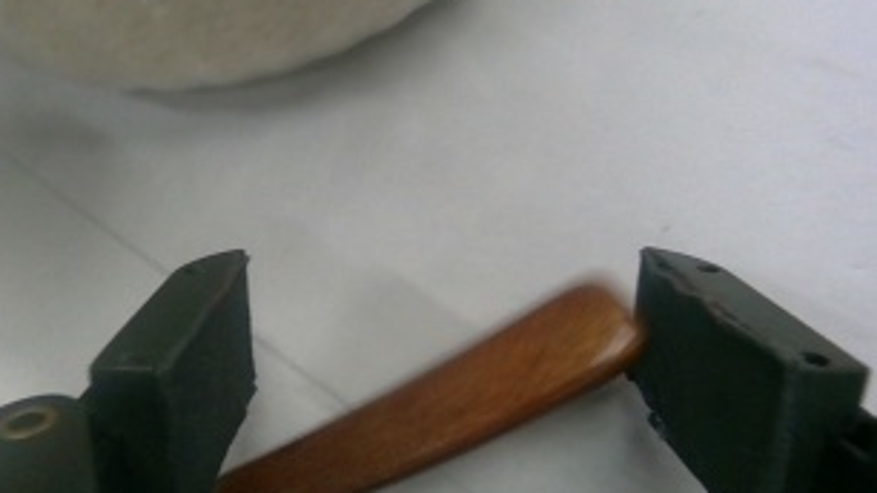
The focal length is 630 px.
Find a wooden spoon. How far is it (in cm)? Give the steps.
Position in the image: (557, 353)
Opposite edges: (356, 410), (390, 479)
Span in pixels = sqrt((390 - 356)^2 + (479 - 410)^2) = 77 px
True span ≈ 1.3 cm
Distance = focal length * true span / span in pixels = 630 * 1.3 / 77 = 10.6 cm
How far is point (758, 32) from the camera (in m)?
0.132
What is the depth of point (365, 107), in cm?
14.1
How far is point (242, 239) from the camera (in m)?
0.132
